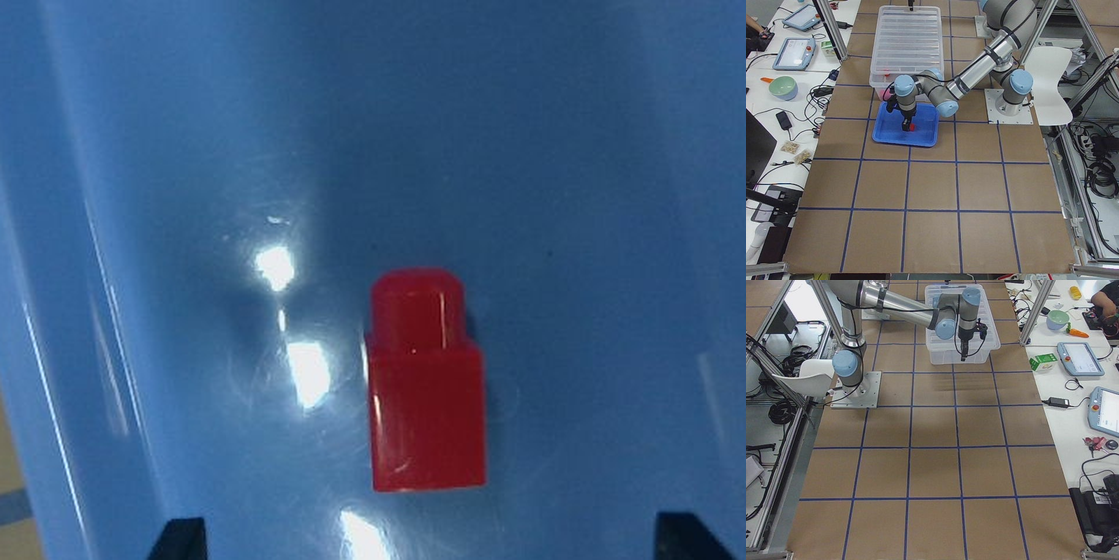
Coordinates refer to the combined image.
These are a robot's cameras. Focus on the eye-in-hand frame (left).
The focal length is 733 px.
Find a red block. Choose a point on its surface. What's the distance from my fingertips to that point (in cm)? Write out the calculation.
Where the fingertips would meet: pixel (426, 531), depth ≈ 16.0 cm
Red block: pixel (427, 399), depth ≈ 19.5 cm
Forward = object depth − fingertip depth = 19.5 − 16.0 = 3.5 cm
Right of the fingertips ≈ 0.3 cm
Down from the fingertips ≈ -2.3 cm
Distance = √(forward² + right² + down²) = √(3.5² + 0.3² + (-2.3)²) = 4.2 cm
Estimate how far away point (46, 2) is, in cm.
20.6
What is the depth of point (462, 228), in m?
0.220
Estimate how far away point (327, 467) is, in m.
0.228
